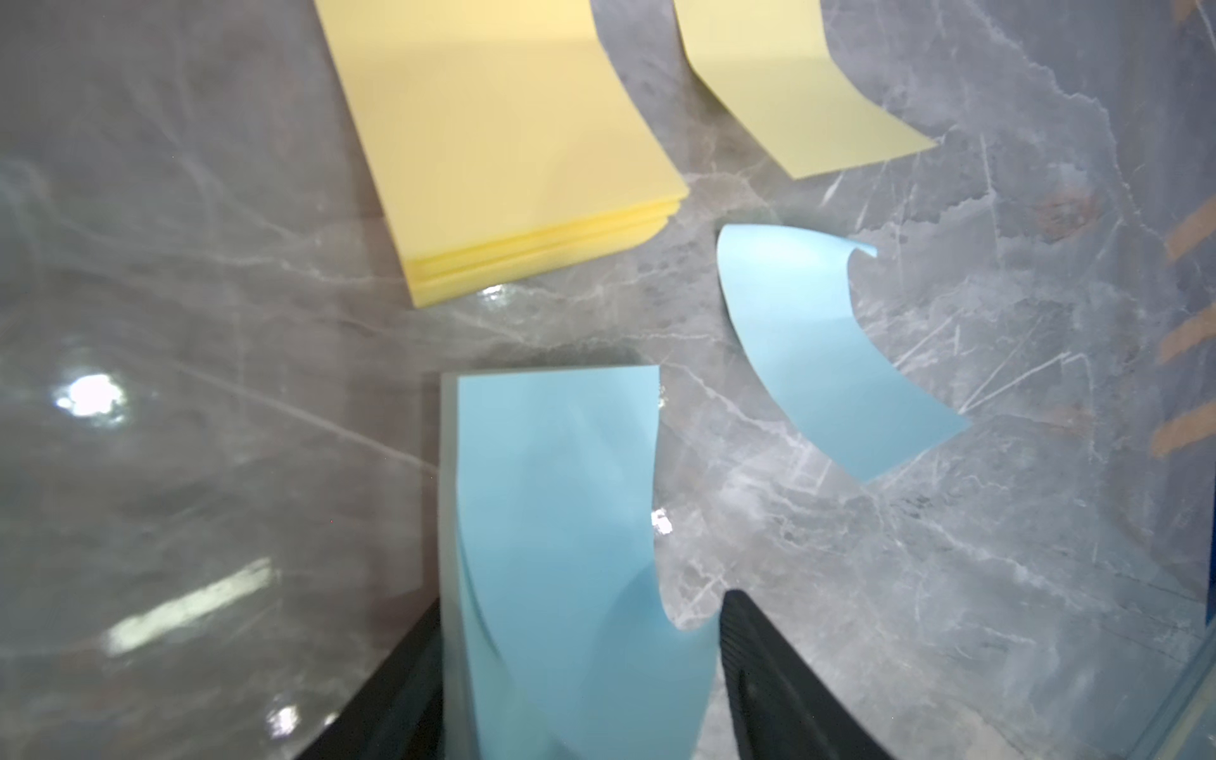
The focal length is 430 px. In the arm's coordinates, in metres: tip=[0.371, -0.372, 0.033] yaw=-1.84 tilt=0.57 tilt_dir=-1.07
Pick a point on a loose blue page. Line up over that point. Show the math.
Loose blue page: at (822, 355)
Where the gripper would land: (570, 578)
Offset right in the image: about 0.084 m
Offset up in the image: about 0.051 m
Image right, in the arm's axes = (cos(yaw), sin(yaw)) = (cos(-1.84), sin(-1.84)) = (-0.266, -0.964)
Image up, in the arm's axes = (-sin(yaw), cos(yaw)) = (0.964, -0.266)
Move = offset right * image right + offset up * image up = 0.084 * (-0.266, -0.964) + 0.051 * (0.964, -0.266) = (0.027, -0.095) m
Goal = tip + move = (0.371, -0.372) + (0.027, -0.095) = (0.398, -0.467) m
Length of the move = sqrt(0.027^2 + (-0.095)^2) = 0.099 m
Lined up before the move (within 0.02 m)? 0.099 >= 0.02, so no
